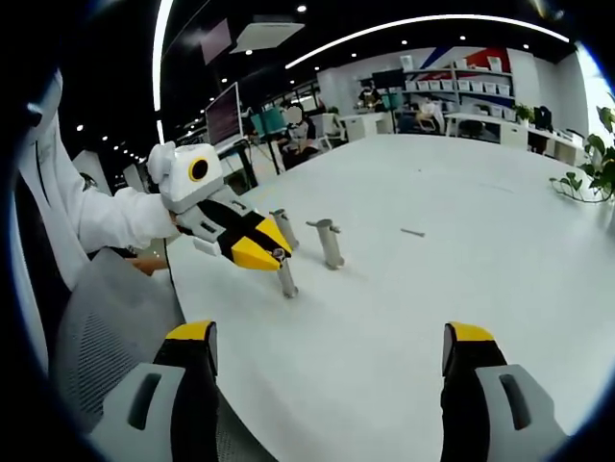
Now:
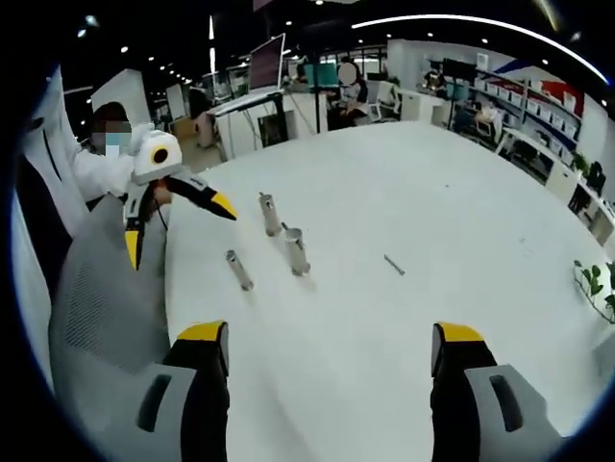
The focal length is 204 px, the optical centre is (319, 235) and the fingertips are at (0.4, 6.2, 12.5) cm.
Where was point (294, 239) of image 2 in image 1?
[327, 227]
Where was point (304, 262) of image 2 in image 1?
[338, 255]
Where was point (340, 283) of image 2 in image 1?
[377, 260]
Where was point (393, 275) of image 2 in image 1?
[415, 239]
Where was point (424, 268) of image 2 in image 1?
[435, 225]
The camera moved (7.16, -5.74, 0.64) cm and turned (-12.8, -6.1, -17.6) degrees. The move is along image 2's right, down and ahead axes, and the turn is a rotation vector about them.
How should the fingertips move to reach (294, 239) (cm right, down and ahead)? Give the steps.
In image 1: (327, 227)
Lens distortion: small
With the camera's turn undone = (327, 227) rotated by (12.8, 6.1, 17.6) degrees = (359, 187)
Disparity in x = 359 − 294 = 65 px
Pixels from centre = 359 − 319 = 40 px
Depth = (focal length × move right − pixels from centre × move ahead) ÷ disparity = (204 × 7.16 − 40 × 0.64) ÷ 65 = (1460.64 − 25.6) ÷ 65 = 1435.04 ÷ 65 = 22.1 cm
Right of the camera = (x − centre x) × depth ÷ focal length = (294 − 319) × 22.1 ÷ 204 = -2.7 cm
Down from the camera = (y − centre y) × depth ÷ focal length = (239 − 235) × 22.1 ÷ 204 = 0.4 cm
Offset = (right, down, depth) − fingertips = (-2.7, 0.4, 22.1) − (0.4, 6.2, 12.5) = (-3.1, -5.8, 9.6) cm
Between the fingers? no
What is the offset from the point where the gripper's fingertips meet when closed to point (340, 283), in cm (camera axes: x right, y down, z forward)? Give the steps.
In image 1: (377, 260)
Lens distortion: small
With the camera's turn undone = (377, 260) rotated by (12.8, 6.1, 17.6) degrees = (397, 235)
Disparity in x = 397 − 340 = 57 px
Pixels from centre = 397 − 319 = 78 px
Depth = (focal length × move right − pixels from centre × move ahead) ÷ disparity = (204 × 7.16 − 78 × 0.64) ÷ 57 = (1460.64 − 49.92) ÷ 57 = 1410.72 ÷ 57 = 24.7 cm
Right of the camera = (x − centre x) × depth ÷ focal length = (340 − 319) × 24.7 ÷ 204 = 2.5 cm
Down from the camera = (y − centre y) × depth ÷ focal length = (283 − 235) × 24.7 ÷ 204 = 5.8 cm
Offset = (right, down, depth) − fingertips = (2.5, 5.8, 24.7) − (0.4, 6.2, 12.5) = (2.1, -0.4, 12.2) cm
Between the fingers? no
